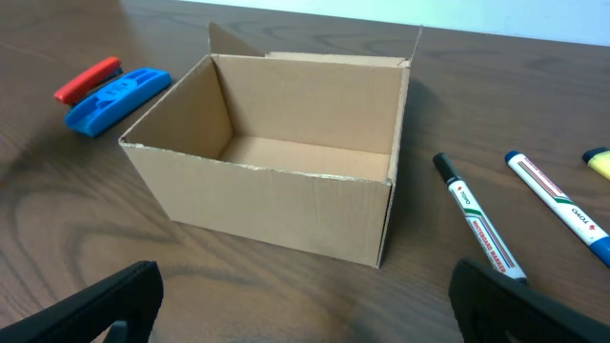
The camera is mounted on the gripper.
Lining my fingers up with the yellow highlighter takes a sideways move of eleven inches right.
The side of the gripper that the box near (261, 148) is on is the left.
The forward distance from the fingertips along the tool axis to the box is ten inches.
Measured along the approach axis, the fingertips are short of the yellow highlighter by eight inches.
